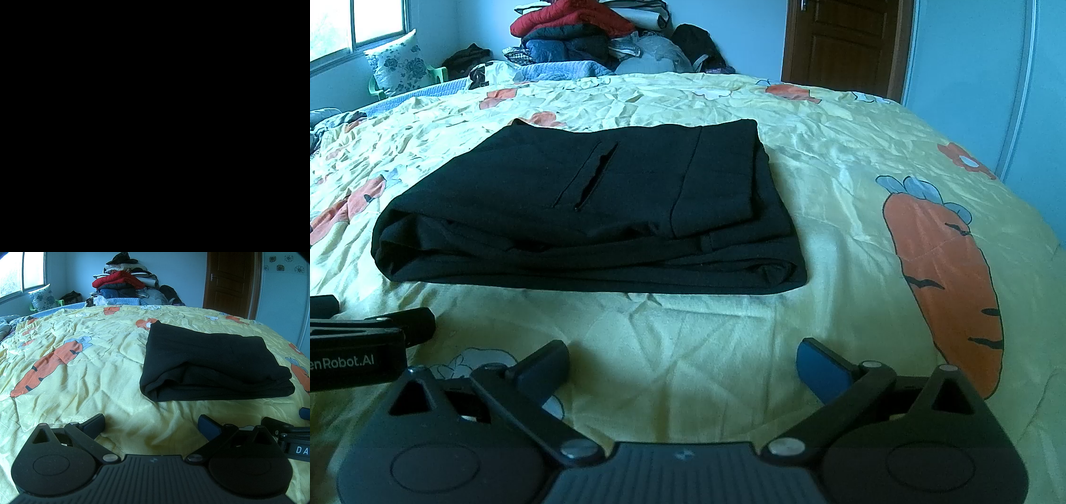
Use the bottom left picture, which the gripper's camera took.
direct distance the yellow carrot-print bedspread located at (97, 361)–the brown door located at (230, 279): 262.8 centimetres
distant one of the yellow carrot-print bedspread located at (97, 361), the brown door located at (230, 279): the brown door
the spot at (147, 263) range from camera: 180.8 centimetres
